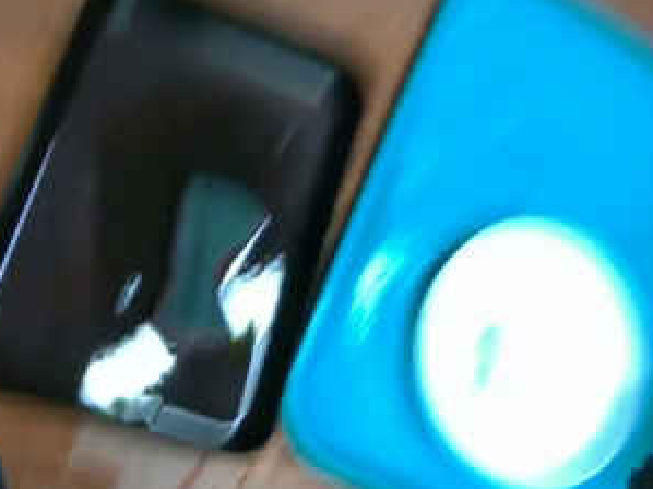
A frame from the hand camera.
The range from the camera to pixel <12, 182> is 42 cm.
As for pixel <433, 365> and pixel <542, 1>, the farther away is pixel <542, 1>.
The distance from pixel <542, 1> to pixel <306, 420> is 38 cm.
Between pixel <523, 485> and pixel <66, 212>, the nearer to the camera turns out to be pixel <66, 212>.
